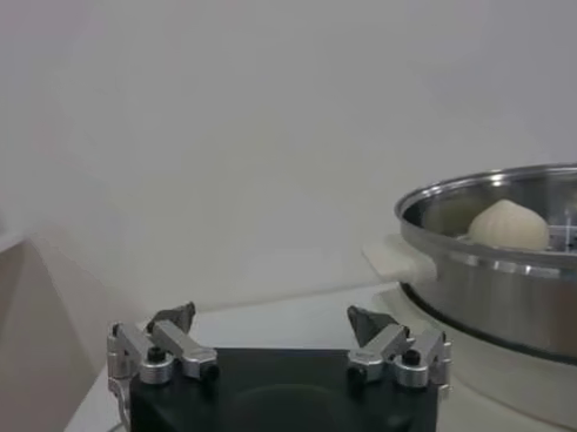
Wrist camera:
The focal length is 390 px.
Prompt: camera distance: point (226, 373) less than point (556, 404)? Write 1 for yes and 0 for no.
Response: 1

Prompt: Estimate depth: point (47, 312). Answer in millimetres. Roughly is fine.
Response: 713 mm

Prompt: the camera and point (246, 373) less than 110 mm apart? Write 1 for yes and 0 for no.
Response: 0

